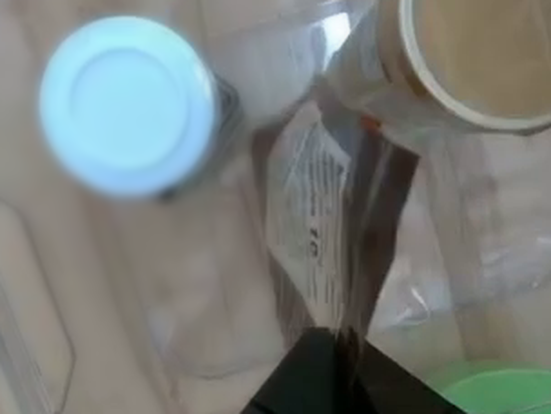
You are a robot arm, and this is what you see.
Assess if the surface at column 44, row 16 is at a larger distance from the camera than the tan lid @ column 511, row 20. Yes.
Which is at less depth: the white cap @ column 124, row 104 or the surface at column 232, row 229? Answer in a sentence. The white cap @ column 124, row 104 sits closer.
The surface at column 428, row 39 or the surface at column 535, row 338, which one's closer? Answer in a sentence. The nearer one is the surface at column 428, row 39.
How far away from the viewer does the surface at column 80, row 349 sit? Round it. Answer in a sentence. The surface at column 80, row 349 sits about 0.27 m away.
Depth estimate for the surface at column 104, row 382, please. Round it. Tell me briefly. 0.28 m from the camera.
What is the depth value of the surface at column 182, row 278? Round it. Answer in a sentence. Its depth is about 0.27 m.
